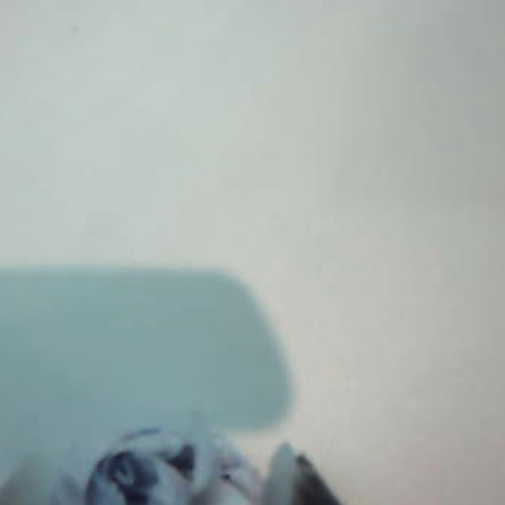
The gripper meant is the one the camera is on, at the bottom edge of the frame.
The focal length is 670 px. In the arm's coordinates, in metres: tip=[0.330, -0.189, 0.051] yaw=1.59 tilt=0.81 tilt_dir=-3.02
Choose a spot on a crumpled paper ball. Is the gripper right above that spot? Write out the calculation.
Crumpled paper ball: pixel (146, 502)
Spot straight below the gripper: (127, 482)
Gap right in the picture: about 0.004 m
Gap up in the picture: about -0.002 m
Picture right, in the arm's axes = (cos(yaw), sin(yaw)) = (cos(1.59), sin(1.59)) = (-0.019, 1.000)
Picture up, in the arm's axes = (-sin(yaw), cos(yaw)) = (-1.000, -0.019)
Move = gap right * picture right + gap up * picture up = 0.004 * (-0.019, 1.000) + (-0.002) * (-1.000, -0.019) = (0.002, 0.004) m
New position = tip + move = (0.330, -0.189) + (0.002, 0.004) = (0.332, -0.185) m
Length of the move = sqrt(0.002^2 + 0.004^2) = 0.004 m
Lined up (within 0.02 m)? 0.004 < 0.02, so yes
